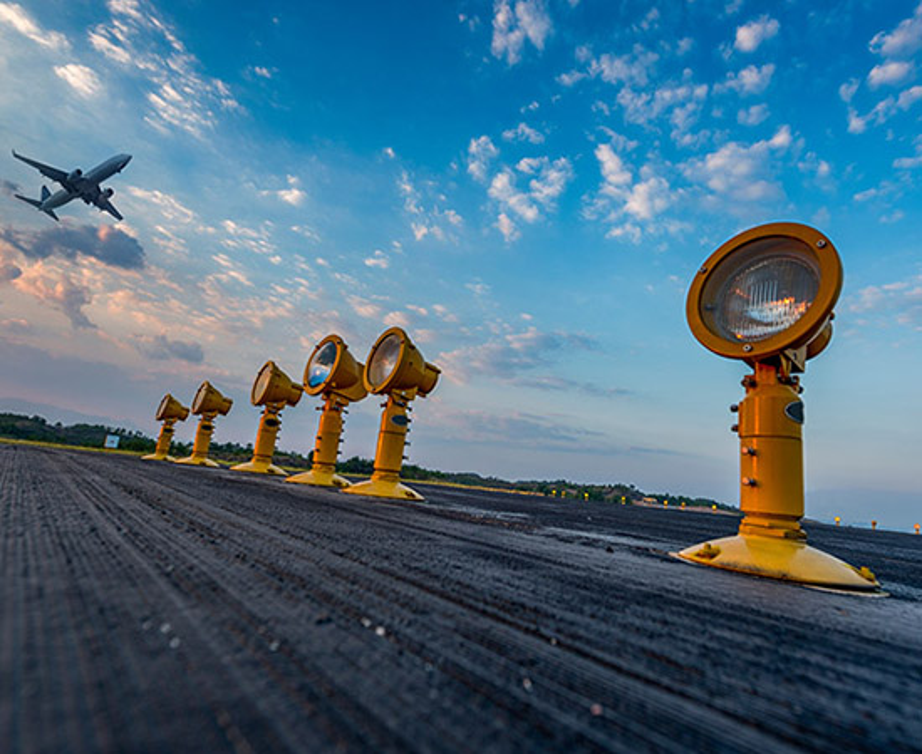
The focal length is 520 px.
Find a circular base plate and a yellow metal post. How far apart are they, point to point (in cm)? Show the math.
Circular base plate: pixel (780, 562), depth ≈ 60.9 cm
Yellow metal post: pixel (775, 493), depth ≈ 67.3 cm
Difference across the image ≈ 7.3 cm
Depth difference = 67.3 - 60.9 = 6.4 cm
Distance = √(difference across the image² + depth difference²) = √(7.3² + 6.4²) = 9.7 cm
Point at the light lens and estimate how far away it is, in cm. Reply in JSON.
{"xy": [761, 290], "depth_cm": 75.2}
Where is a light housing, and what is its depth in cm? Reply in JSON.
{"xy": [778, 344], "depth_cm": 69.1}
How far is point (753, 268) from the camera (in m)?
0.768
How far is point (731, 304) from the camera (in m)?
0.779
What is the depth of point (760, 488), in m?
0.682
